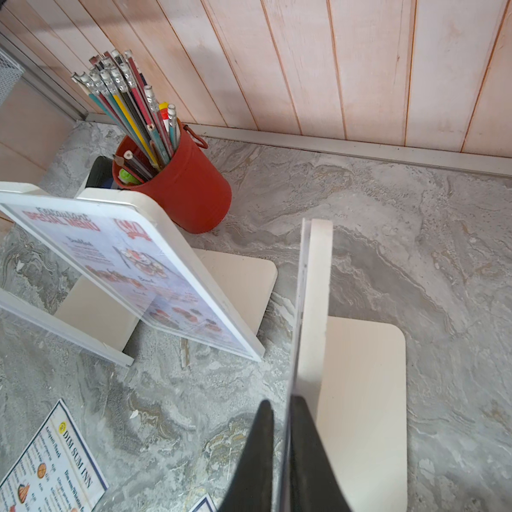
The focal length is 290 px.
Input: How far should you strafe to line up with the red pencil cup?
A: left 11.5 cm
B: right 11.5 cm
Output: A
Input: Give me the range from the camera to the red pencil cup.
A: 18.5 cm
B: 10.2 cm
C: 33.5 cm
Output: C
